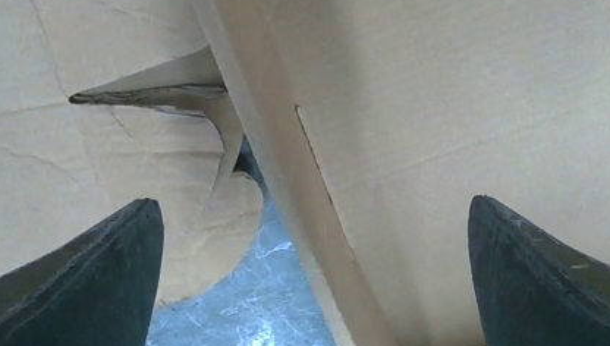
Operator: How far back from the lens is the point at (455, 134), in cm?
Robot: 22.3 centimeters.
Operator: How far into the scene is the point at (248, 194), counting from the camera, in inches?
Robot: 8.8 inches.
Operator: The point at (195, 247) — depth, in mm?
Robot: 231 millimeters.
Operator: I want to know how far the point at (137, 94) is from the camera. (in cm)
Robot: 20.6 centimeters.
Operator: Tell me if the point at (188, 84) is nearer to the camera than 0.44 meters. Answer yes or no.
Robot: Yes.
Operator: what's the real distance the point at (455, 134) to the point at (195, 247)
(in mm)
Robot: 101 millimeters.
